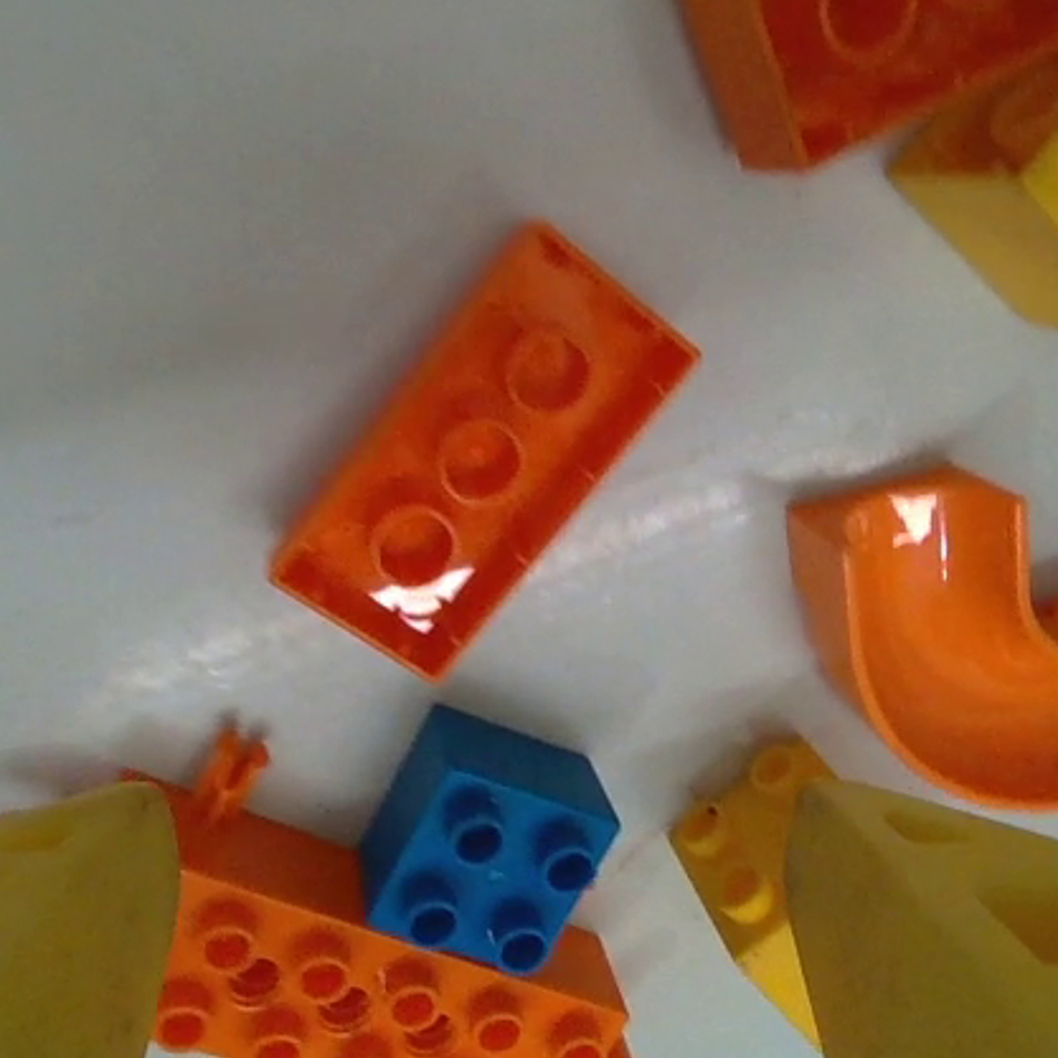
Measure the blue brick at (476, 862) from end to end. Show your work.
Actual span ≈ 3.6 cm
Edges: (433, 948), (537, 742)
Apparent span = √((537 − 433)² + (948 − 742)²) = 231 px
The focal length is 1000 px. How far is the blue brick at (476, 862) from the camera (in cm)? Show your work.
Distance = focal length × actual span ÷ apparent span = 1000 × 3.6 ÷ 231 = 15.6 cm
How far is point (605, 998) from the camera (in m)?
0.172
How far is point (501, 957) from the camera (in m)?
0.157
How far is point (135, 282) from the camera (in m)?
0.141
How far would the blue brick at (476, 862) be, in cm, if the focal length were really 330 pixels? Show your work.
Distance = focal length × actual span ÷ apparent span = 330 × 3.6 ÷ 231 = 5.1 cm
